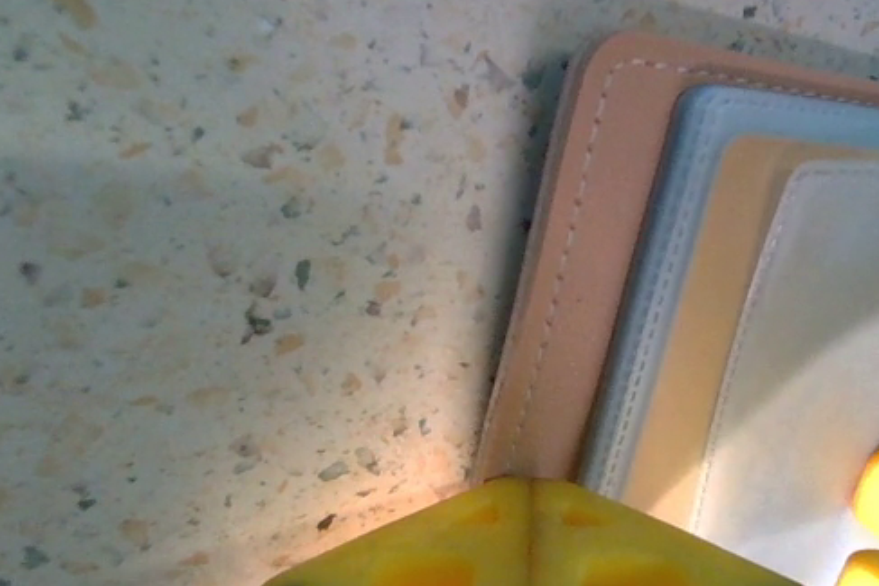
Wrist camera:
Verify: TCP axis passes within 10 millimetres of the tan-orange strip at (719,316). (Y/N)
N.
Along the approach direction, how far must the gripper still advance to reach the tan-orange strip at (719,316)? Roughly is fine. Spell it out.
Thirteen millimetres.
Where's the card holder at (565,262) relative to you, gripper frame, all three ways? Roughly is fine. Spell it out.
Four millimetres to the right; thirty-six millimetres up; five millimetres forward.
